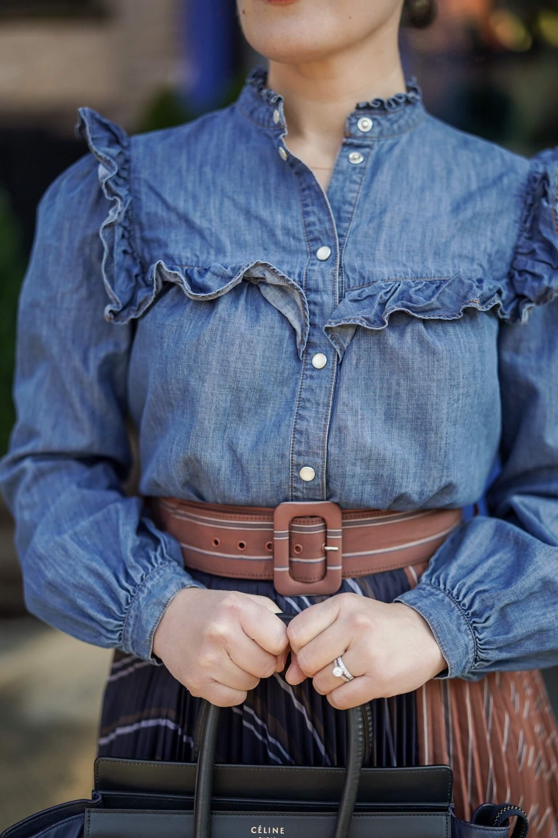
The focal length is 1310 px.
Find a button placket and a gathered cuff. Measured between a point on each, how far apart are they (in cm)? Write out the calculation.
Button placket: at (319, 314), depth ≈ 108.0 cm
Gathered cuff: at (152, 608), depth ≈ 107.1 cm
Offset across the image ≈ 27.6 cm
Depth offset = 108.0 − 107.1 = 0.9 cm
Total distance = √(offset across the image² + depth offset²) = √(27.6² + 0.9²) = 27.6 cm
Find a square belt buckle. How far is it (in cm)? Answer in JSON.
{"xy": [329, 546], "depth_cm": 108.5}
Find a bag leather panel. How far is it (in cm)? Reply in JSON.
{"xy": [278, 782], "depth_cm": 101.7}
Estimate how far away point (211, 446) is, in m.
1.074
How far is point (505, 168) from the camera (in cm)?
115.5
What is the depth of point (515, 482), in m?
1.185
